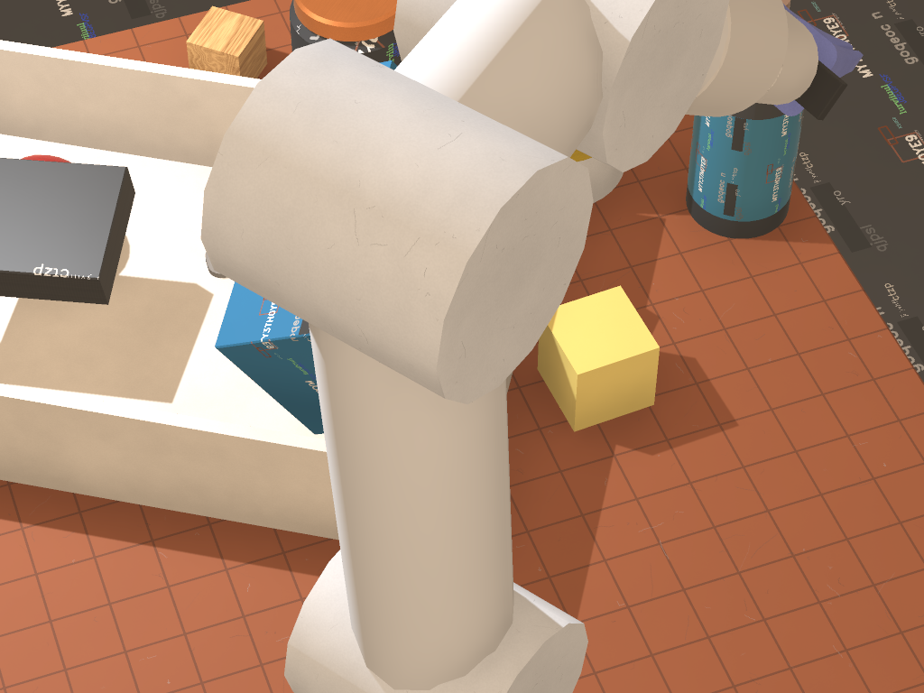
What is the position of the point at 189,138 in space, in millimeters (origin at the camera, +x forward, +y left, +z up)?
(1426, 164, 125)

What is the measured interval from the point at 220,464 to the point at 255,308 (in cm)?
8.8

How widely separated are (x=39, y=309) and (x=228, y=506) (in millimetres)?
190

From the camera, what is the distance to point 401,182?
74.8 centimetres

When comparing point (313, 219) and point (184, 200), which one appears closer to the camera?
point (313, 219)

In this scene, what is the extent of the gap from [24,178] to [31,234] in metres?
0.04

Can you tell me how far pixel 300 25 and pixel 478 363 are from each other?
0.66 m

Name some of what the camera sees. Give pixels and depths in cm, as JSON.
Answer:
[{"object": "cube", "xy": [598, 359], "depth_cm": 128.0}]

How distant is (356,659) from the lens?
0.99 meters

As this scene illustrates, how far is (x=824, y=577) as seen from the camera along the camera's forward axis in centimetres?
124.7

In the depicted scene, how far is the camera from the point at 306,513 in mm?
1251

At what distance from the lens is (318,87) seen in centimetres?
77.2

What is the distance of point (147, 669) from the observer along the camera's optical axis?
3.967 feet

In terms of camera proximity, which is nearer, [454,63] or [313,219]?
[313,219]

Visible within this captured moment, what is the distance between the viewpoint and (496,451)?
2.866 feet

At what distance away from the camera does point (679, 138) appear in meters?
1.46

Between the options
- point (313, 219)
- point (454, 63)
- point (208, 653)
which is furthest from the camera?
point (208, 653)

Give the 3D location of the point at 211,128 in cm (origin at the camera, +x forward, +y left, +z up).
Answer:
(141.5, 15.0, 13.0)
